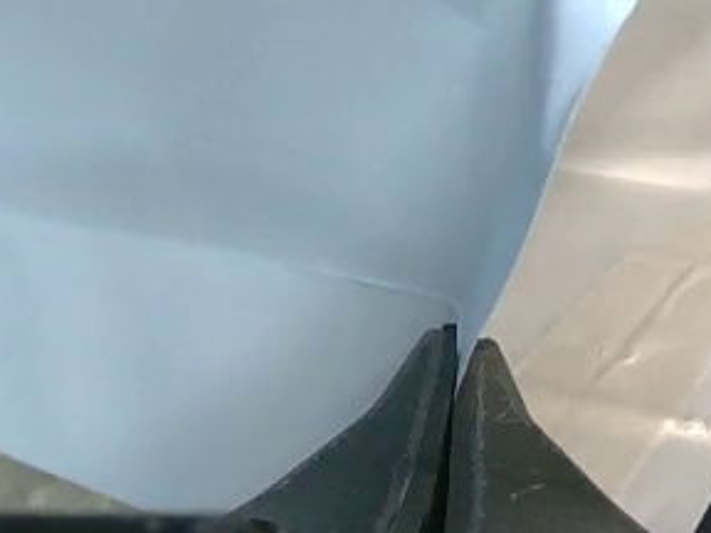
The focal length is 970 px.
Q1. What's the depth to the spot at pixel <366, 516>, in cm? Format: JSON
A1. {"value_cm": 8.1}

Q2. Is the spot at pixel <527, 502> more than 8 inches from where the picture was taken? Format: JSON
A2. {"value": false}

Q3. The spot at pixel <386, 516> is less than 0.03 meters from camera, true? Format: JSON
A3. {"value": false}

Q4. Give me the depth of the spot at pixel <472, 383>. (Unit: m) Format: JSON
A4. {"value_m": 0.120}

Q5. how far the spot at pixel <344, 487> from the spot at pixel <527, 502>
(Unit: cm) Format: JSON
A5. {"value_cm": 1.7}

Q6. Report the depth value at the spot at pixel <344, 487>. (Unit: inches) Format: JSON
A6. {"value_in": 3.5}

